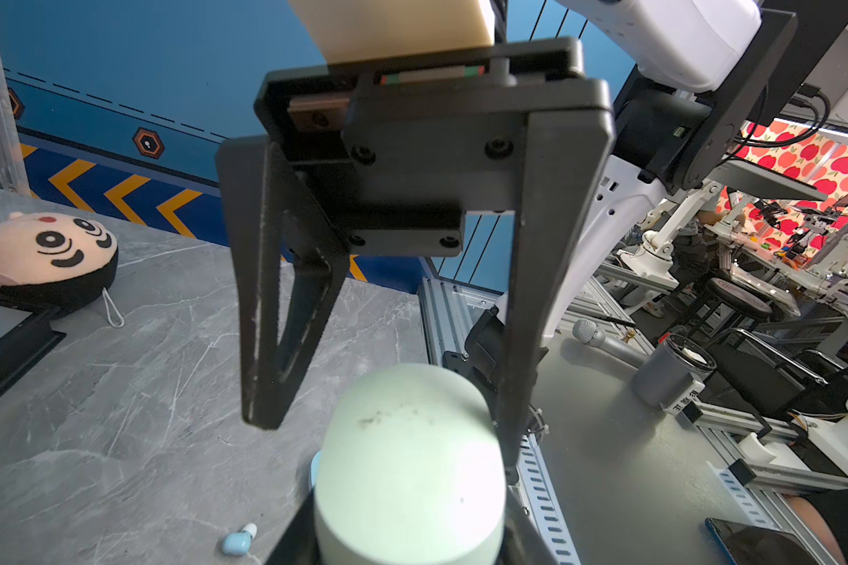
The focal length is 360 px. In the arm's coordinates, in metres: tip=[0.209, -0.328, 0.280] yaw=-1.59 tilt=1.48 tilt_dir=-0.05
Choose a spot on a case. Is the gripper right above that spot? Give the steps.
Case: at (409, 479)
Where the gripper would land: (406, 501)
Gap right in the image ≈ -0.007 m
Gap up in the image ≈ -0.009 m (as if seen from straight overhead; perspective puts the point's pixel above the landing spot)
Image right, in the arm's axes = (cos(yaw), sin(yaw)) = (cos(-1.59), sin(-1.59)) = (-0.019, -1.000)
Image up, in the arm's axes = (-sin(yaw), cos(yaw)) = (1.000, -0.019)
Move = gap right · image right + gap up · image up = -0.007 · (-0.019, -1.000) + (-0.009) · (1.000, -0.019) = (-0.009, 0.007) m
New position = tip + move = (0.209, -0.328) + (-0.009, 0.007) = (0.200, -0.321) m
Length of the move = √((-0.009)² + 0.007²) = 0.011 m
Lined up (within 0.02 m)? 0.011 < 0.02, so yes
